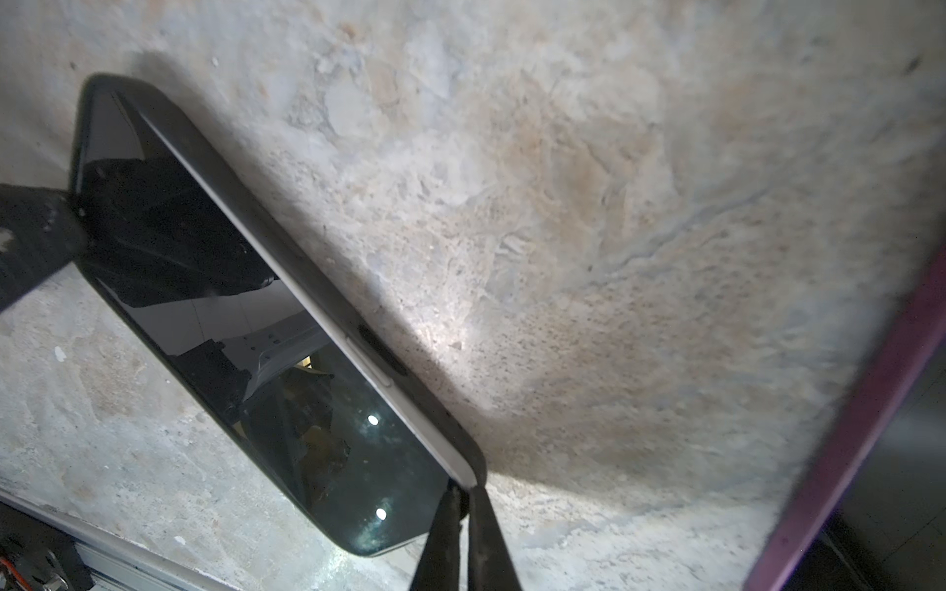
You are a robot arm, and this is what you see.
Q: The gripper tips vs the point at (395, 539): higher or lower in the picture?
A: Higher
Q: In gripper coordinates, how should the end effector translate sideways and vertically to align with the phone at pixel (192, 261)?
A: Left by 0.081m, up by 0.056m
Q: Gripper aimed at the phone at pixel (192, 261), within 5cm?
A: No
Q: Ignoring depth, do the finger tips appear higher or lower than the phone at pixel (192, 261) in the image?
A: Lower
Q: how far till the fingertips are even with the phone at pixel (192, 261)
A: 0.040m
